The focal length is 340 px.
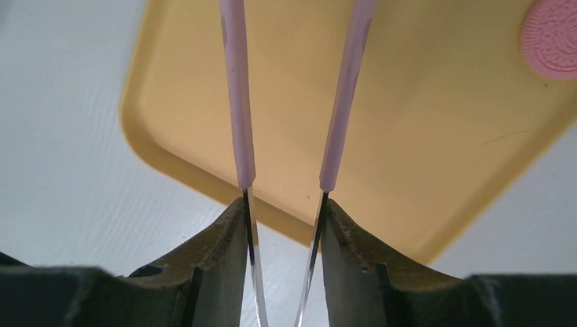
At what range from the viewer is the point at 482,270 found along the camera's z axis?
23.3 cm

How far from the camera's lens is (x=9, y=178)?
10.33 inches

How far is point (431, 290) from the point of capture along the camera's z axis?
4.2cm

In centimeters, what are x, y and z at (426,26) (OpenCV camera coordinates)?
(7.0, -7.0, 17.1)

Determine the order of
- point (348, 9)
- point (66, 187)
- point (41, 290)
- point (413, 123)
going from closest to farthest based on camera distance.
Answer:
point (41, 290), point (348, 9), point (413, 123), point (66, 187)

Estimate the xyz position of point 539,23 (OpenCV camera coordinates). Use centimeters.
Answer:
(11.9, -6.6, 15.8)

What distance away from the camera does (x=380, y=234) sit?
9.13 inches

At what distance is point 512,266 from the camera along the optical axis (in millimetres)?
228

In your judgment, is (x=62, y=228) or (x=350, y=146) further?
(x=62, y=228)

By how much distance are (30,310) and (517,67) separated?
211 millimetres

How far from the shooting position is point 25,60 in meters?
0.215

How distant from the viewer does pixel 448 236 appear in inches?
8.76

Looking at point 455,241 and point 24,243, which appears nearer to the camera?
point 455,241

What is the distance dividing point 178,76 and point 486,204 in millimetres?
205

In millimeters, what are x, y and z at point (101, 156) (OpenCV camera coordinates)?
(-133, -5, 240)

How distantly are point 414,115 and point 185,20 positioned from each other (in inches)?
5.50

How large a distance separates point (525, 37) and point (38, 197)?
0.343 meters

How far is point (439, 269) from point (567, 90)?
0.135 metres

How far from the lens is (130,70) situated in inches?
8.02

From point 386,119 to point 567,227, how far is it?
13.6cm

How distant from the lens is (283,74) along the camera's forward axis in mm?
193

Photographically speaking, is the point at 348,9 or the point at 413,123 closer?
the point at 348,9

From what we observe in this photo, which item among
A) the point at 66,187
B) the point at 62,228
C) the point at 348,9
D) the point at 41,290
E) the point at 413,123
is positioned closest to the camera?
the point at 41,290
